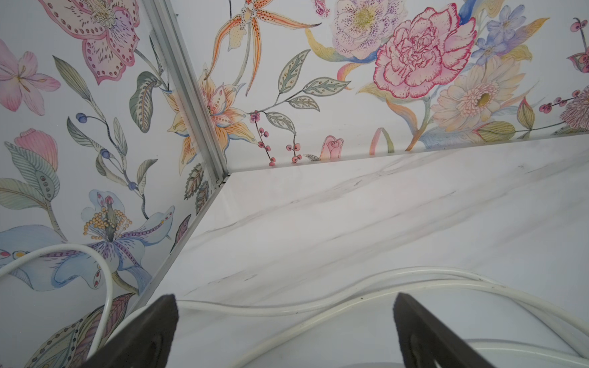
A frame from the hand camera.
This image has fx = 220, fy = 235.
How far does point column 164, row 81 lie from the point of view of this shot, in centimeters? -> ~41.9 centimeters
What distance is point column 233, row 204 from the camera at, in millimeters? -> ~398 millimeters
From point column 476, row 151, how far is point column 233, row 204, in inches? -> ~17.0 inches
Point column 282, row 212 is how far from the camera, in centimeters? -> ~35.4 centimeters
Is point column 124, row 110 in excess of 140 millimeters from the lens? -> yep
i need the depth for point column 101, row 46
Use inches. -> ~12.1 inches
